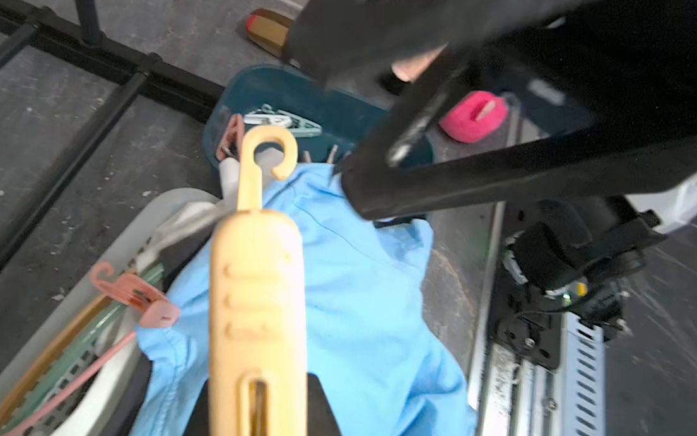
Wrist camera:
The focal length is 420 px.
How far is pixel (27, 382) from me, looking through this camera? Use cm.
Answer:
22.6 cm
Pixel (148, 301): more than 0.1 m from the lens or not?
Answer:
yes
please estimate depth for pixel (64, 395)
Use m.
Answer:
0.230 m
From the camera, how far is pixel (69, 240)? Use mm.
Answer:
378 mm
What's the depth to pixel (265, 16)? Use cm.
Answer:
57.0 cm
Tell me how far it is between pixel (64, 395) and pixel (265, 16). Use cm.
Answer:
50.2 cm
